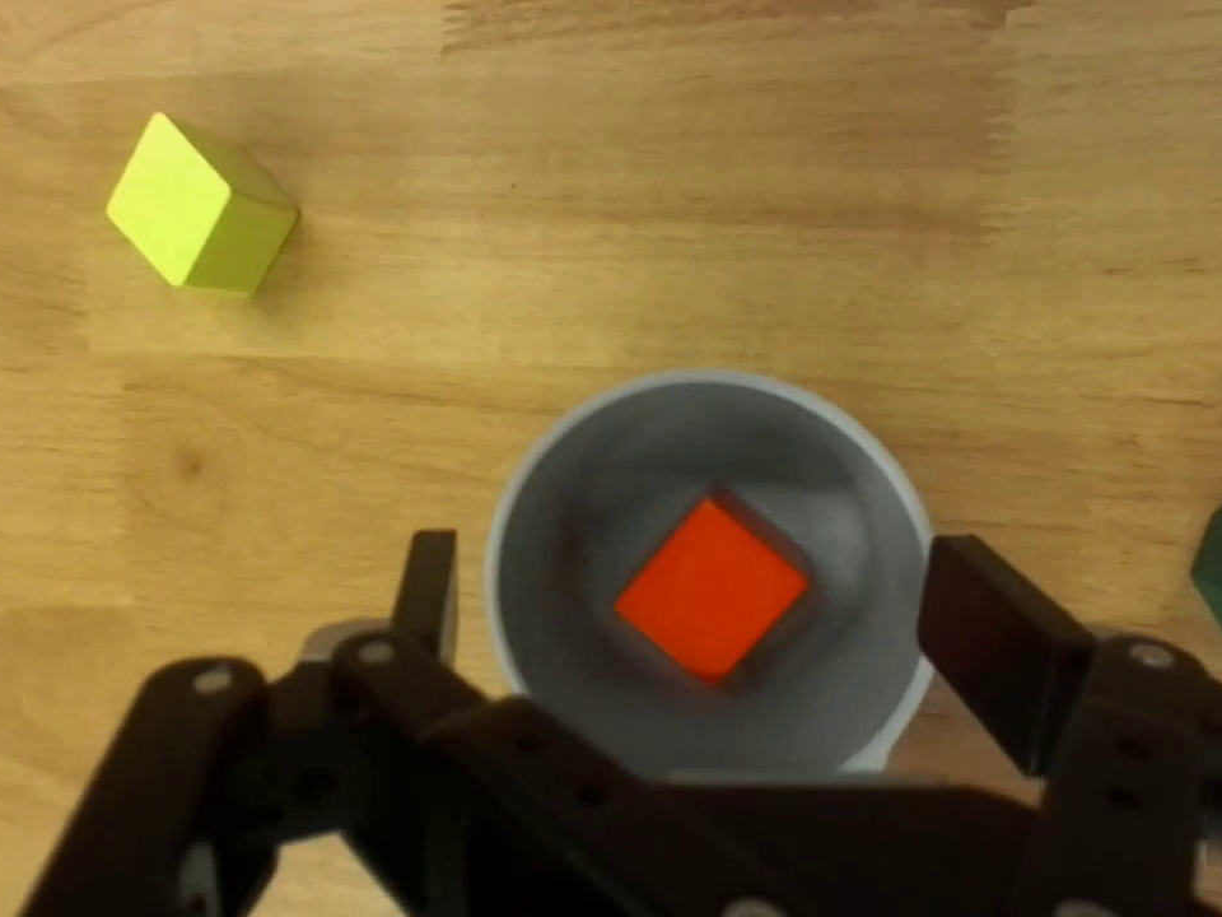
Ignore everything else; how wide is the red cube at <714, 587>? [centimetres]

2.9 cm

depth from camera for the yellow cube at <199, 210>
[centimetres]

22.3 cm

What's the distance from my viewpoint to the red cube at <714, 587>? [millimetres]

199 mm

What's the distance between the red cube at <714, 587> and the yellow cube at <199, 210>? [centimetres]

14.9 cm

